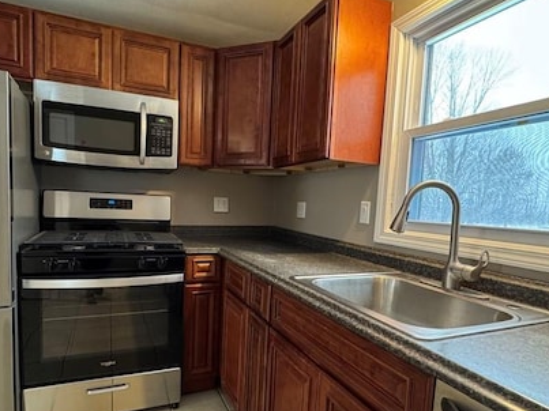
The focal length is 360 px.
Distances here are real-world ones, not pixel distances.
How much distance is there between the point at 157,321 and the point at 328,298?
120 centimetres

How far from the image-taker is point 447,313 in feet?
4.12

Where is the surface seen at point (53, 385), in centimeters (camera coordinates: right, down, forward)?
(-108, 89, 169)

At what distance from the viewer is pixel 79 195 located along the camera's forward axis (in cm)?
222

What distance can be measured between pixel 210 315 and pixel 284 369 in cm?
87

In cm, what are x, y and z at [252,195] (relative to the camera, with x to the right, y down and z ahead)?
(-17, -7, 283)

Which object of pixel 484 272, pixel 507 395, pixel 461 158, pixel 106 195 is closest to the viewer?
pixel 507 395

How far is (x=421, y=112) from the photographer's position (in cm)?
174

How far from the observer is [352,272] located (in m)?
1.52

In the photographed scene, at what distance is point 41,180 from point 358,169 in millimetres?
1911

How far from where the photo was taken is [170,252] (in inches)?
75.4

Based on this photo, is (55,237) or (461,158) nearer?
(461,158)

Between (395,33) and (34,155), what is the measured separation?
193 centimetres

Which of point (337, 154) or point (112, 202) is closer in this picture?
point (337, 154)

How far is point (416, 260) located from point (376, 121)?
0.71 m

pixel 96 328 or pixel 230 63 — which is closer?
pixel 96 328

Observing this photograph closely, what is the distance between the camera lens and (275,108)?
2215mm

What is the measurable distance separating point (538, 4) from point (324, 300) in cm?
126

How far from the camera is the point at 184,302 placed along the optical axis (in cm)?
202

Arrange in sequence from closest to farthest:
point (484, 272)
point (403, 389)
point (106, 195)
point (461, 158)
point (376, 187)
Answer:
point (403, 389), point (484, 272), point (461, 158), point (376, 187), point (106, 195)

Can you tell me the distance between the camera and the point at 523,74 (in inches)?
53.5

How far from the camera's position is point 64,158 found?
196cm

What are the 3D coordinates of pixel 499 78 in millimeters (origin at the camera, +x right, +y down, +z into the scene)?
(848, -473, 1449)
